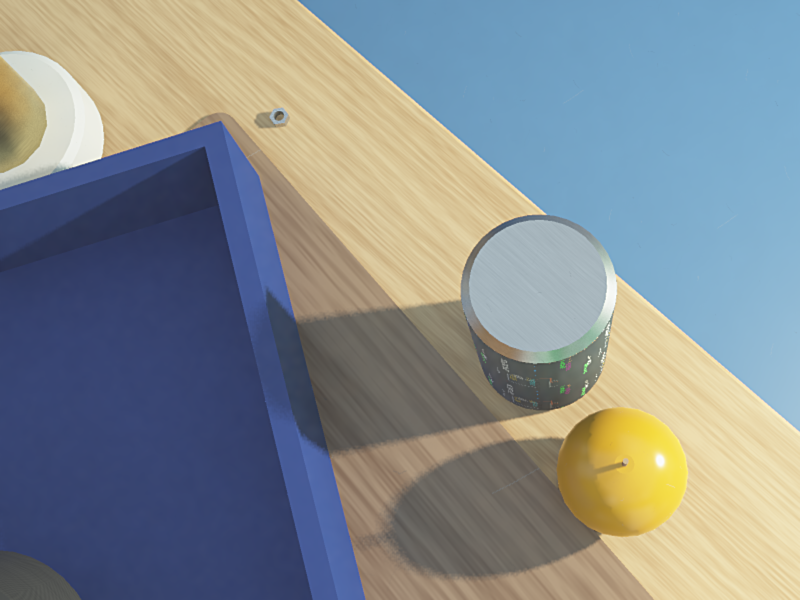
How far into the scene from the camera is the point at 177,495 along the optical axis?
0.59 meters

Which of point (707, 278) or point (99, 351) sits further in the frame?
point (707, 278)

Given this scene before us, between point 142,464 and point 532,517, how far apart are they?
207 millimetres

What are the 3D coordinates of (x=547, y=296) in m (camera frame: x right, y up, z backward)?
(0.062, 0.001, -0.474)

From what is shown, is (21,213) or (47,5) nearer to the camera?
(21,213)

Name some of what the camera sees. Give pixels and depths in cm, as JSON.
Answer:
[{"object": "nut", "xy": [283, 120], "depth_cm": 64.3}]

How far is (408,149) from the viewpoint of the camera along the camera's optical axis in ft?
2.08

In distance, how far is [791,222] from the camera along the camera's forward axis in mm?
1239

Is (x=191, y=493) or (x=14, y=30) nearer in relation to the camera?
(x=191, y=493)

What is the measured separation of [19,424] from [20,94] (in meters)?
0.18

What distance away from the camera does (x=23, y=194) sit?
572mm

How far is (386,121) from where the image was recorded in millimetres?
640

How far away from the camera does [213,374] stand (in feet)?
2.00

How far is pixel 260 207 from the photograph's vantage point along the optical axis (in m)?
0.61

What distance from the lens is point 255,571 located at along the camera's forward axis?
57.7cm

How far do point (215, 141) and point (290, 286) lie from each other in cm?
9.5

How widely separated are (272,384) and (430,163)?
172mm

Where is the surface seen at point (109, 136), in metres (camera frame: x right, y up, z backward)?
(-0.170, 0.096, -0.662)
